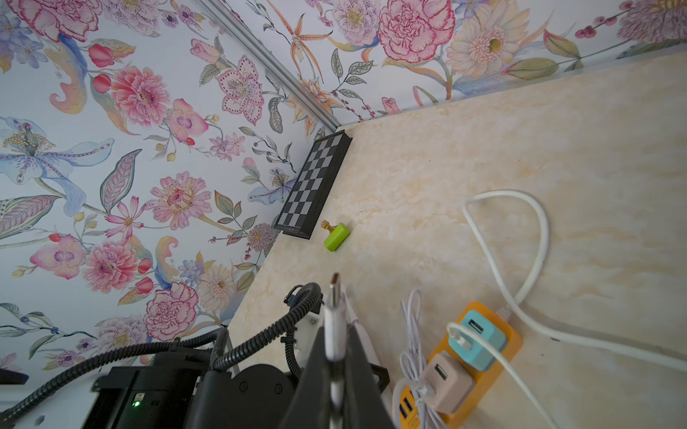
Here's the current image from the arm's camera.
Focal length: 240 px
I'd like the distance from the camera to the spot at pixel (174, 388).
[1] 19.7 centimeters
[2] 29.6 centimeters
[1] 19.7 centimeters

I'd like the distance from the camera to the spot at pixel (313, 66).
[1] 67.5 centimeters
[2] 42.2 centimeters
[1] 67.5 centimeters

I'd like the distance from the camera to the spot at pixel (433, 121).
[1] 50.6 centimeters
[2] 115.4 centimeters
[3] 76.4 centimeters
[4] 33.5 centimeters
[1] 50.6 centimeters

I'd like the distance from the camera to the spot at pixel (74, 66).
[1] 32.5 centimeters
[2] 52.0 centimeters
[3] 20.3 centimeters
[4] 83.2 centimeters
[2] 52.0 centimeters

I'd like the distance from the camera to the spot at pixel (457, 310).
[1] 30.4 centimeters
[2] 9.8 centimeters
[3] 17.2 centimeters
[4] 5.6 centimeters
[1] 30.4 centimeters

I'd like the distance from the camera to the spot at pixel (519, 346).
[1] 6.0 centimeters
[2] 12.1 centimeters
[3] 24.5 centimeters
[3] 24.5 centimeters

